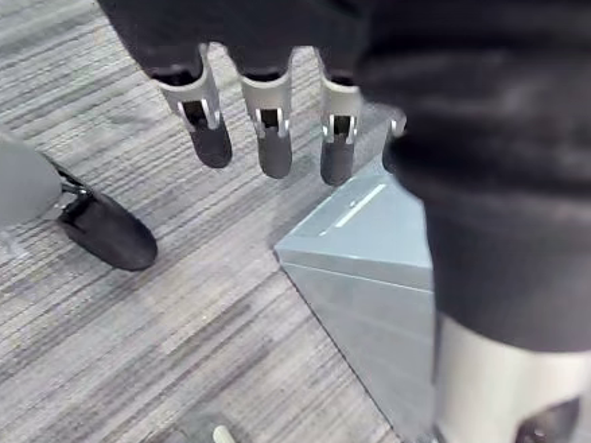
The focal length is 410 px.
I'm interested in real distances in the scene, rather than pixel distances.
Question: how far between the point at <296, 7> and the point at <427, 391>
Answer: Roughly 48.7 cm

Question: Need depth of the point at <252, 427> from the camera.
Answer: Roughly 62.0 cm

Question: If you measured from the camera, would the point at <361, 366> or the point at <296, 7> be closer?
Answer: The point at <296, 7>

